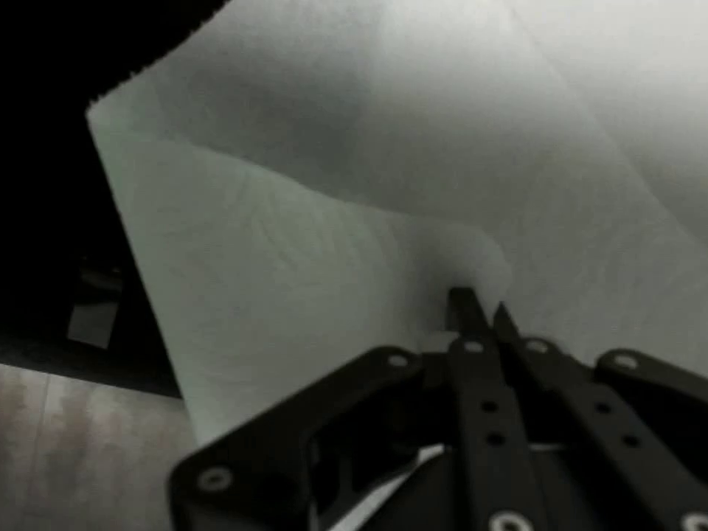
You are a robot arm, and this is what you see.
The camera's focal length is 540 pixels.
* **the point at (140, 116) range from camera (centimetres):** 17.2
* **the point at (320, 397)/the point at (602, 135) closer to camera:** point at (320, 397)
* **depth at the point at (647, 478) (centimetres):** 7.6
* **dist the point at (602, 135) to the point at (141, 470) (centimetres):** 116.2
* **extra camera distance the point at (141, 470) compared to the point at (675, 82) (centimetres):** 94.1
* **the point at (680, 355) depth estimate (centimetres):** 18.0
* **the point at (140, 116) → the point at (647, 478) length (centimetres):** 16.5
